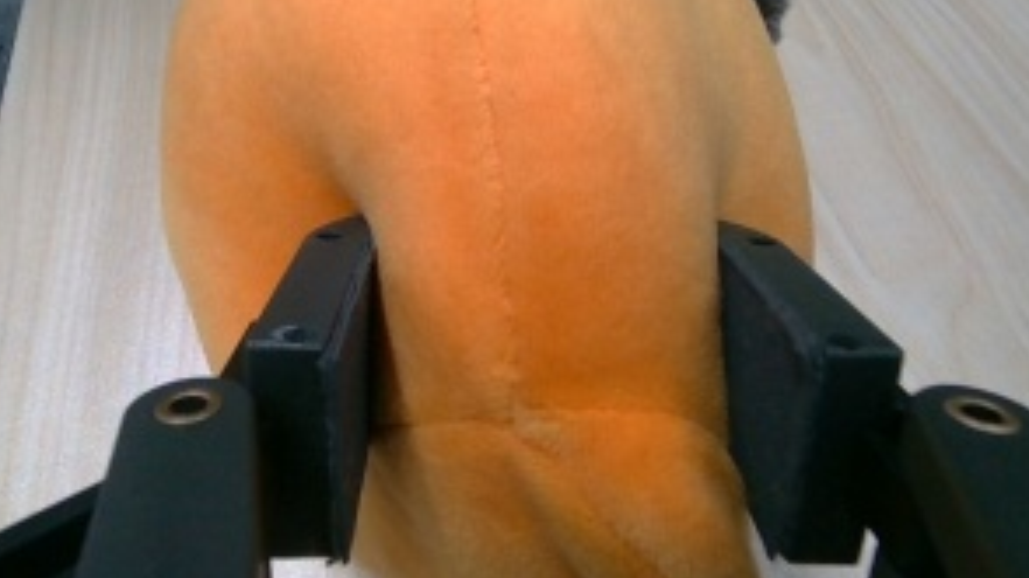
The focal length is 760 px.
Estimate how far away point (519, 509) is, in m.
0.08
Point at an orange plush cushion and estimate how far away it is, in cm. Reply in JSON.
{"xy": [474, 64], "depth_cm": 8.0}
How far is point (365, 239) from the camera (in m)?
0.09
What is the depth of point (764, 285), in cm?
7.9
